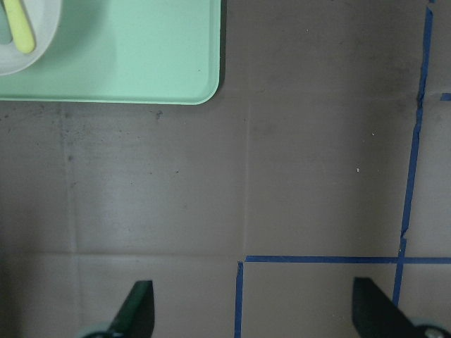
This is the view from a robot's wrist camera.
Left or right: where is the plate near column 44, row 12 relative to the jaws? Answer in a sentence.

It's left for the plate near column 44, row 12.

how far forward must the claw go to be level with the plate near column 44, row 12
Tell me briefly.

27.8 centimetres along the approach axis.

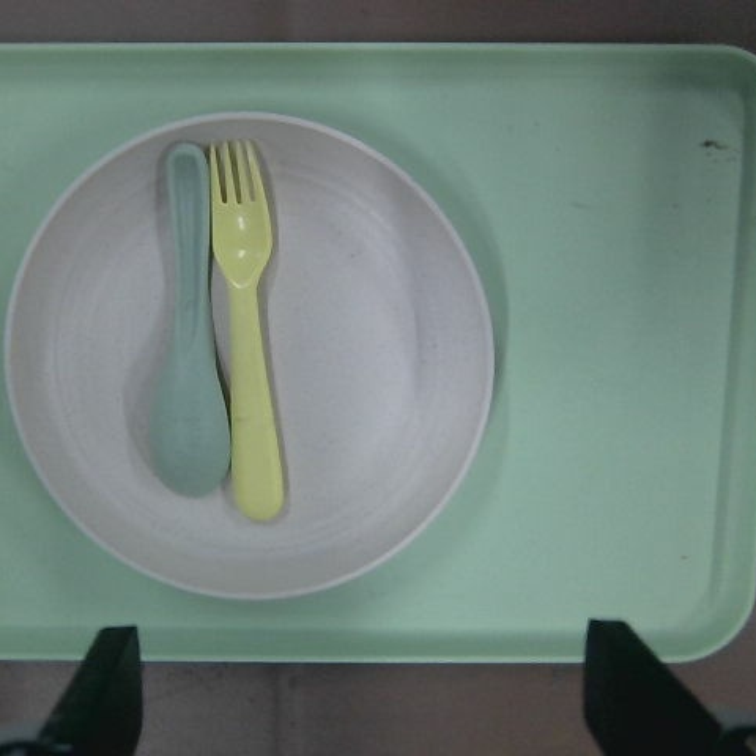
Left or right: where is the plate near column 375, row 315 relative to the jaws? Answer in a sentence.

It's right for the plate near column 375, row 315.

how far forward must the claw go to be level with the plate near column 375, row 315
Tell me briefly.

16.7 centimetres along the approach axis.

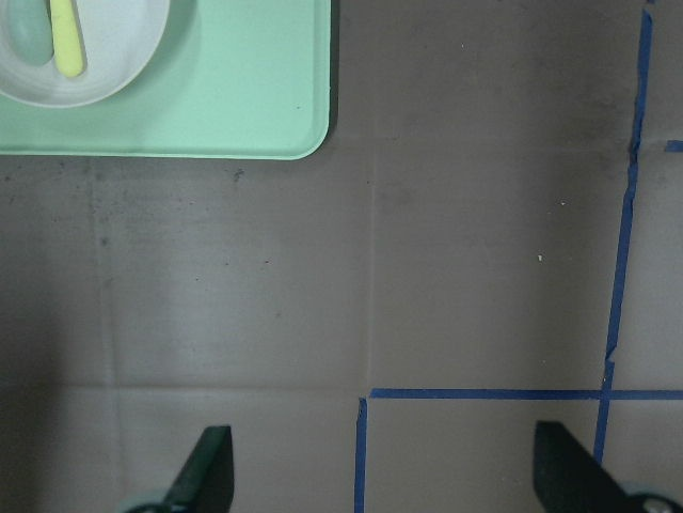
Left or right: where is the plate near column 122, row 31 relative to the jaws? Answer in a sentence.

It's left for the plate near column 122, row 31.

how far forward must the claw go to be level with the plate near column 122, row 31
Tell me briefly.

28.4 centimetres along the approach axis.

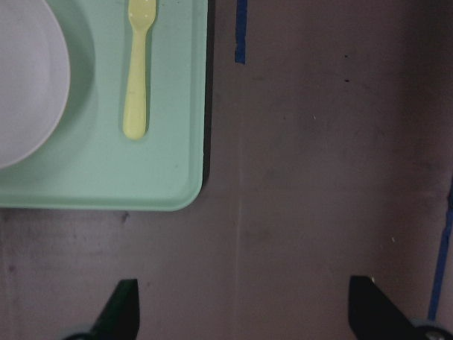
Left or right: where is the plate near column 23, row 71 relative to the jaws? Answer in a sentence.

It's left for the plate near column 23, row 71.

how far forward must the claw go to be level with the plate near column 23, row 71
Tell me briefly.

18.6 centimetres along the approach axis.

